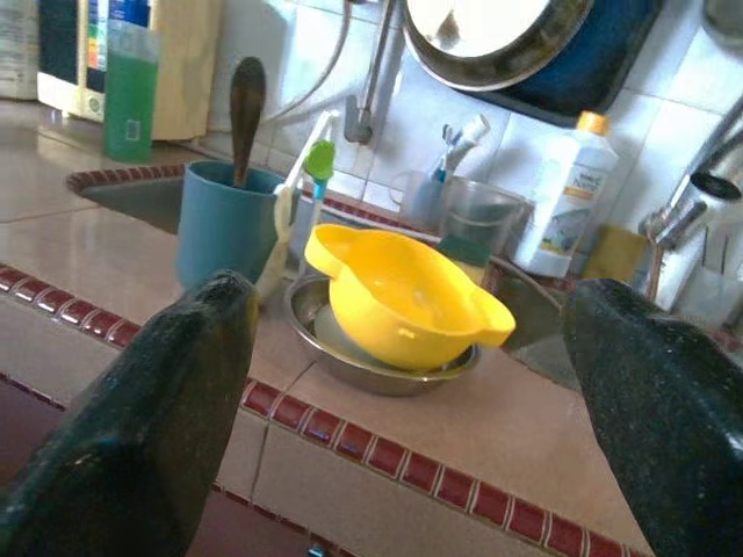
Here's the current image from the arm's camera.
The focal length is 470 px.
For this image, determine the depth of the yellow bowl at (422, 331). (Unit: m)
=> About 0.27 m.
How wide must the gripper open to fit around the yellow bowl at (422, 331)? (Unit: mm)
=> About 124 mm.
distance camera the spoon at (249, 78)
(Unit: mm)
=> About 247 mm.
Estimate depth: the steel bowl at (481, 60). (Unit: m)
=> About 0.64 m.
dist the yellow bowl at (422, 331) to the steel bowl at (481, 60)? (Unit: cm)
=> About 51 cm.
